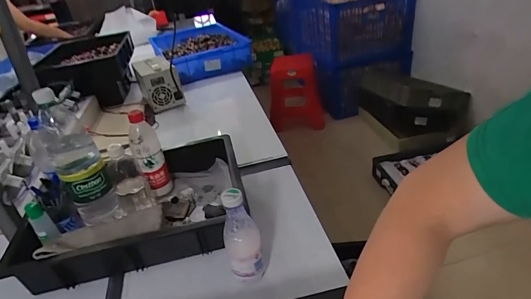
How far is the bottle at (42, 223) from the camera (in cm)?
70.0
